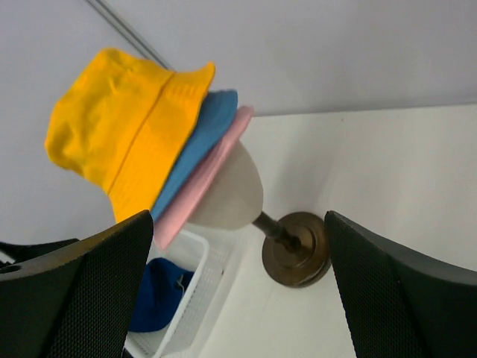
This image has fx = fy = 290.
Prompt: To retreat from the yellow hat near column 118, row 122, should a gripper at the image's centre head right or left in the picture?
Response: right

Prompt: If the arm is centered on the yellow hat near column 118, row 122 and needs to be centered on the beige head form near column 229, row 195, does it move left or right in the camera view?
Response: right

